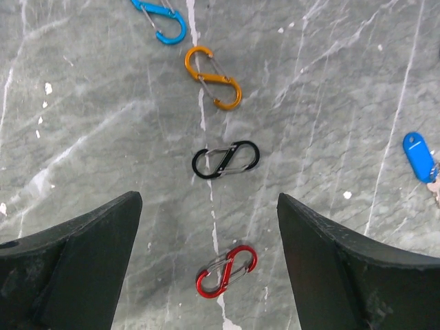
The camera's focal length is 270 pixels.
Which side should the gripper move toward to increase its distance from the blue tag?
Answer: left
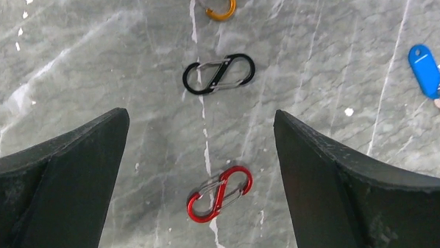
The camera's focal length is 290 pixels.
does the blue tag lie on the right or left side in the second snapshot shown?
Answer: right
